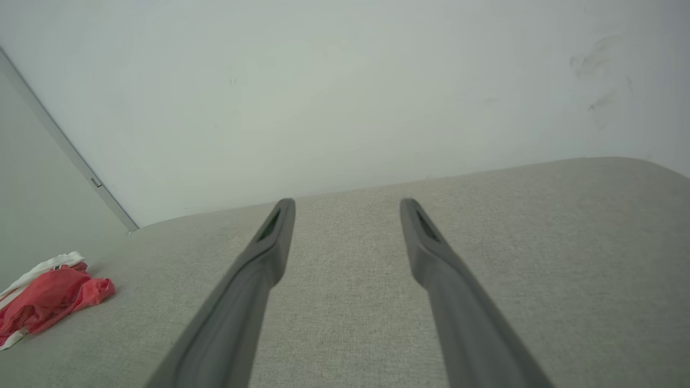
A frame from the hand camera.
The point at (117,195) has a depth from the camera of 912 millimeters.
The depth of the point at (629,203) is 292 millimeters.
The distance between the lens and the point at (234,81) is 622 millimeters.
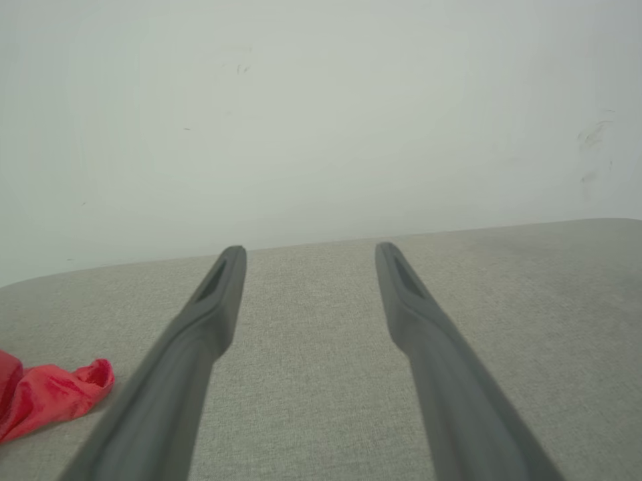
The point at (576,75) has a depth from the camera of 622 millimeters.
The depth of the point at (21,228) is 597 millimeters.
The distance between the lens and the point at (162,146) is 571 millimeters.
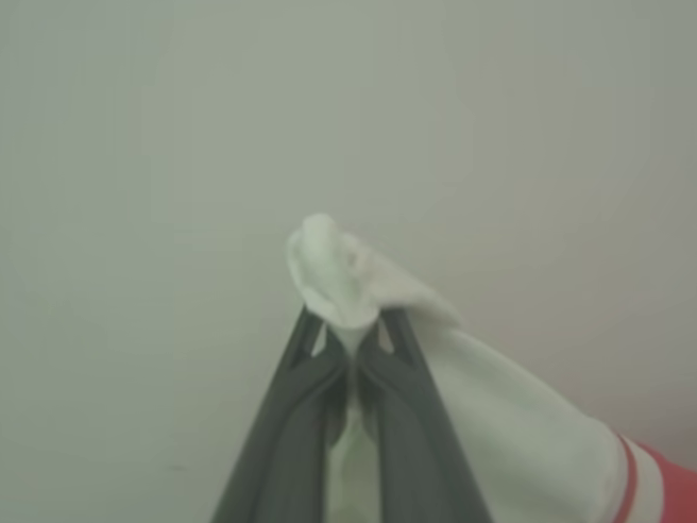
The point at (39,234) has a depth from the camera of 282 millimeters.
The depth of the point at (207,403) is 310 millimeters.
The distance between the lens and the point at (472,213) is 276 millimeters.
